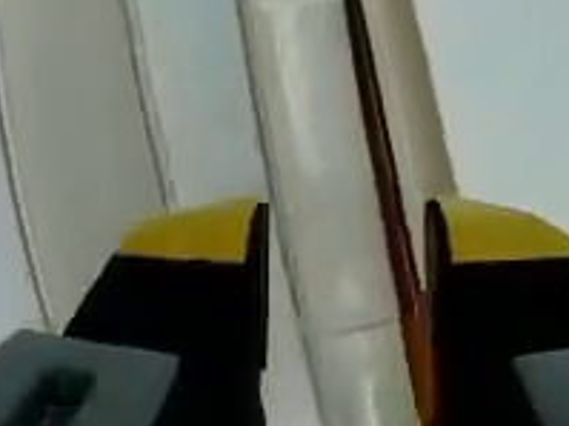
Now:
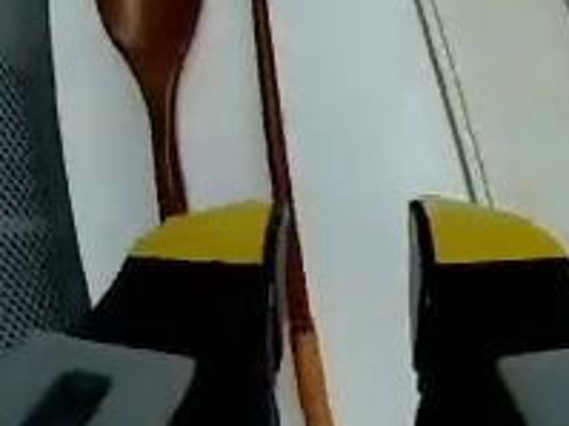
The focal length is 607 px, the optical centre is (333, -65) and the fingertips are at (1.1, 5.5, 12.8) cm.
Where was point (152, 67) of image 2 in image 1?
out of view
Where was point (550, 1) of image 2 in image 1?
[132, 134]
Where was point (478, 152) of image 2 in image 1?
[45, 275]
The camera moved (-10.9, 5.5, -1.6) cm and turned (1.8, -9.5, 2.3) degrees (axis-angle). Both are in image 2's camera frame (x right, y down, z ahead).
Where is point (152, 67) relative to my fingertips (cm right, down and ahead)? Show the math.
Same point in image 1: out of view, so can't triangulate
Depth: about 18.9 cm
Right of the camera: about -5.9 cm
Down from the camera: about 4.3 cm
From the fingertips = (right, down, depth) - fingertips = (-5.9, 4.3, 18.9) - (1.1, 5.5, 12.8) = (-7.0, -1.2, 6.1) cm
Between the fingers? no
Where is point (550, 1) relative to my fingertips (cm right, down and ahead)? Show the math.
Same point in image 1: (132, 134)
Lens distortion: too large to triangulate
Depth: about 20.1 cm
Right of the camera: about 7.6 cm
Down from the camera: about 2.3 cm
From the fingertips = (right, down, depth) - fingertips = (7.6, 2.3, 20.1) - (1.1, 5.5, 12.8) = (6.5, -3.2, 7.3) cm
Between the fingers? no
